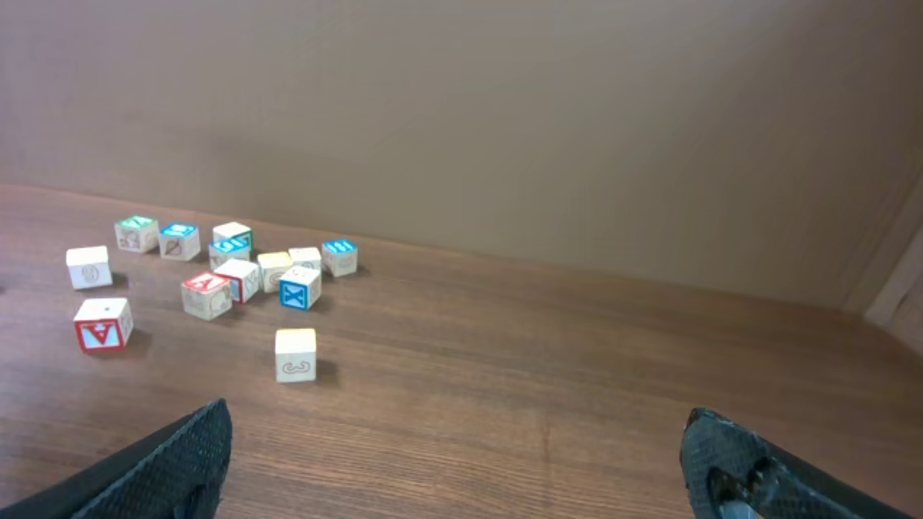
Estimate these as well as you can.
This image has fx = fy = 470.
In the pointing direction, the distance still to close between the jaws and the white picture cube @ (296, 340) is 0.234 m.
The left/right gap between the gripper fingers and the white picture cube @ (296, 340) measures 0.128 m left.
